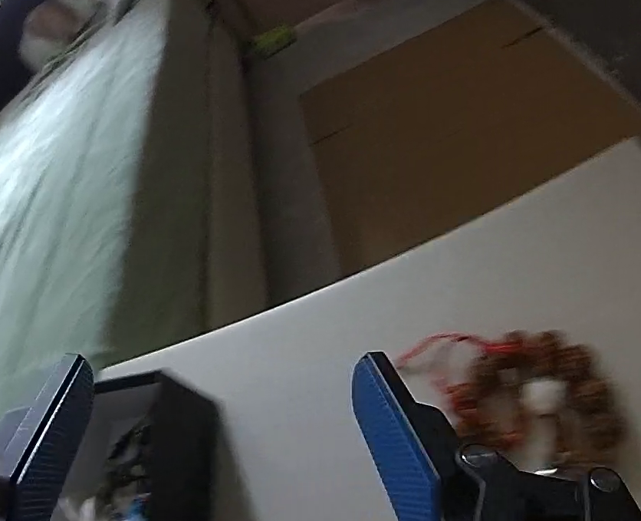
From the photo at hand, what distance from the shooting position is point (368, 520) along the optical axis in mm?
219

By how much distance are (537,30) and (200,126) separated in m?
0.838

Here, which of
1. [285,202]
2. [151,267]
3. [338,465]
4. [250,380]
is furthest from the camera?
[285,202]

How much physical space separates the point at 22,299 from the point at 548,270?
580 millimetres

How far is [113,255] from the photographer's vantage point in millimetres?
485

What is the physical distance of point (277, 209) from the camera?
3.507 feet

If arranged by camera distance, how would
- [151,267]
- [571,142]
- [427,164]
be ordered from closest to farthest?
[151,267] → [571,142] → [427,164]

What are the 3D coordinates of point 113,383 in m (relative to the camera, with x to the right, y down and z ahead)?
(-0.130, 0.081, 0.276)

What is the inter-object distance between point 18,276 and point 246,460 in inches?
19.35

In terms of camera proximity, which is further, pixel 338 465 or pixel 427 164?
pixel 427 164

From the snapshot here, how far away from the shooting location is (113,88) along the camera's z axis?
31.92 inches

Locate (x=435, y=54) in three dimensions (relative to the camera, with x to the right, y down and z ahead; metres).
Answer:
(0.313, -0.507, 1.098)

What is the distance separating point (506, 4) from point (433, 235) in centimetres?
73.6

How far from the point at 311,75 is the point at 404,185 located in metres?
0.576

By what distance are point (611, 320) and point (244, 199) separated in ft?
2.534

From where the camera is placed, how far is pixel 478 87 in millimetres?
974

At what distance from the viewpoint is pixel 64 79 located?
1.096 meters

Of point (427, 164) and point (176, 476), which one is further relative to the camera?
point (427, 164)

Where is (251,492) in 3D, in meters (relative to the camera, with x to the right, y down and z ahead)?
(-0.035, 0.137, 0.254)

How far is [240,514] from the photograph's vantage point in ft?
0.813

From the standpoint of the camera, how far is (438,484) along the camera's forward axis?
0.076 m

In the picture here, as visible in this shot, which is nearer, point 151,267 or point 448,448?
point 448,448

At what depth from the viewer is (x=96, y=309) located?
43.4cm
